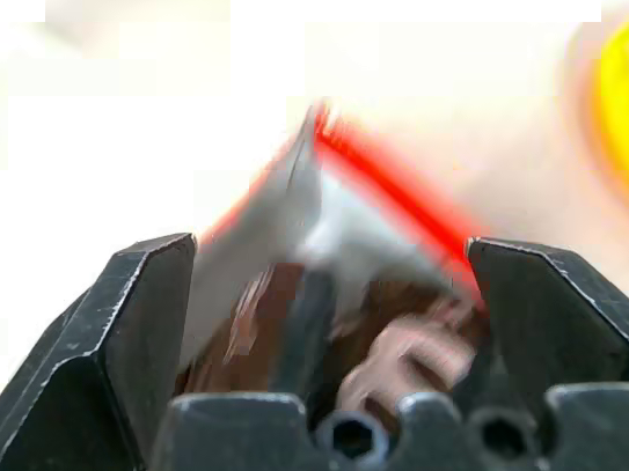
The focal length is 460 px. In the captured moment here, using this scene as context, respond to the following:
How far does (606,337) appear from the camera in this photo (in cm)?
6.3

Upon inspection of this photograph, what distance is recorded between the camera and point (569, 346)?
0.07 meters

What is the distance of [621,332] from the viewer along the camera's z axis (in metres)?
0.06

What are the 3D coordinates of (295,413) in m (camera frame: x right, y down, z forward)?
(-0.002, 0.021, 0.053)

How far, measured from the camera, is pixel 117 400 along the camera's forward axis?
0.196ft

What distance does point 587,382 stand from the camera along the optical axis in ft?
0.22

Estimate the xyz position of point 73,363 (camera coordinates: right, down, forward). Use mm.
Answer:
(-29, 16, 55)

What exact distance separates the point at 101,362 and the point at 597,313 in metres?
0.07

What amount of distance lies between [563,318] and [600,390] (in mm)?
20

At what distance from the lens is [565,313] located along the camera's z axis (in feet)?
0.23

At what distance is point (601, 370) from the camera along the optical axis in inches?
2.53

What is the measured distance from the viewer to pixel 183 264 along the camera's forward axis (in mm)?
91

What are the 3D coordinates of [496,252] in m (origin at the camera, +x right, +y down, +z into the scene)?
(0.036, 0.003, 0.091)

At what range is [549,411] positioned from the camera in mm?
53
